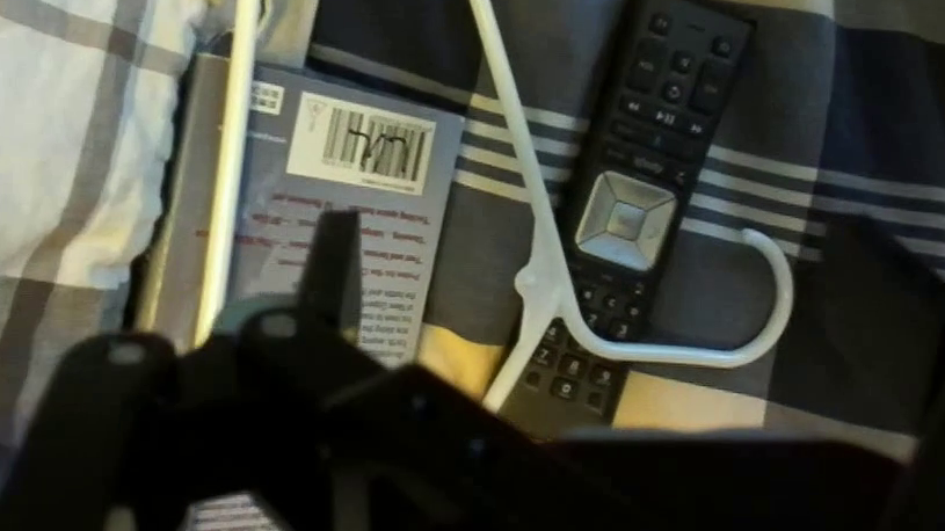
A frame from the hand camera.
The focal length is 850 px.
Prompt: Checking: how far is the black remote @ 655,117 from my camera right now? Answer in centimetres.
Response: 33.2 cm

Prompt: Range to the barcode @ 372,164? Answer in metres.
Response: 0.309 m

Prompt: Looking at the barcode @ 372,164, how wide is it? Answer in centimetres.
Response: 2.1 cm

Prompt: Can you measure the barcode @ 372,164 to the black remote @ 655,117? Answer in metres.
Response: 0.113 m

